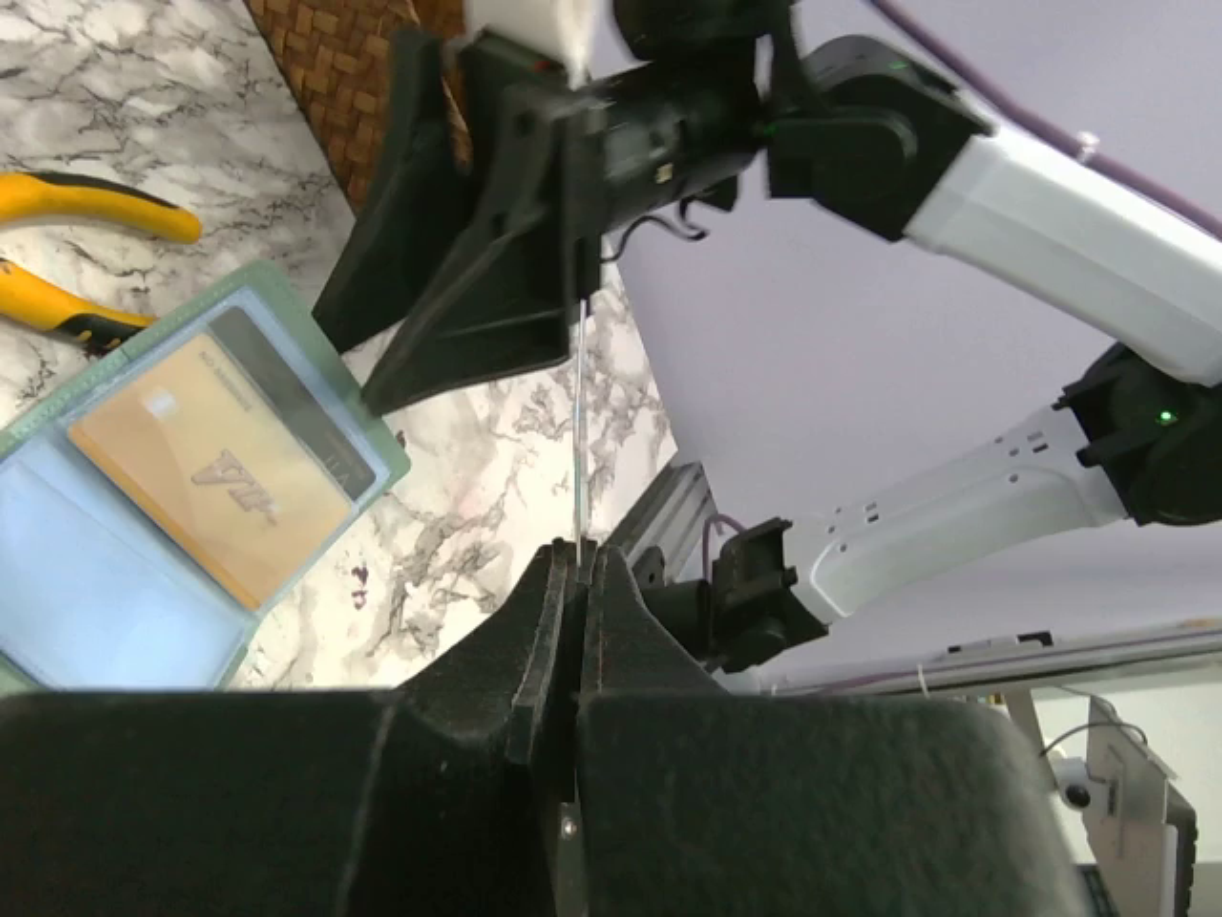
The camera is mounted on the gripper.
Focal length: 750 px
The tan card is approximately 2.1 inches in width.
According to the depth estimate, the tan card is 9.7 inches from the camera.
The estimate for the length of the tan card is 3.4 inches.
